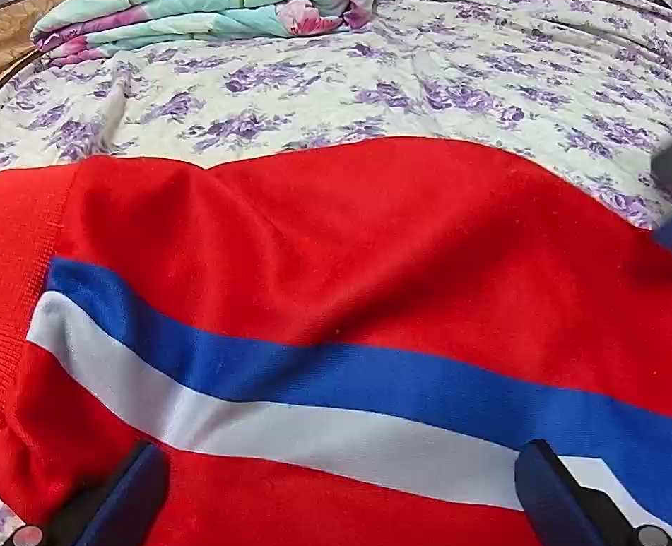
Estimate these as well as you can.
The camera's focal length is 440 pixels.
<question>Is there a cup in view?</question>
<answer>No, there isn't.</answer>
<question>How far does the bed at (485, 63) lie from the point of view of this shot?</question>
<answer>About 42.1 cm.</answer>
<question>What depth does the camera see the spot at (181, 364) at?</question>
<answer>About 11.1 cm.</answer>
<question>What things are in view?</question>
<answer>Red striped garment, floral sheet, folded colorful cloth, gripper fingers</answer>
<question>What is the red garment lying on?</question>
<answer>A white sheet with purple flowers</answer>
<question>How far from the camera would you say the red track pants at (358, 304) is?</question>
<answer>About 11.9 cm.</answer>
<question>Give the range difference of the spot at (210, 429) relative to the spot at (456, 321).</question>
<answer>About -2.3 cm.</answer>
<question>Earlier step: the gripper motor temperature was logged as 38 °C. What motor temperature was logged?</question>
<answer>38 °C</answer>
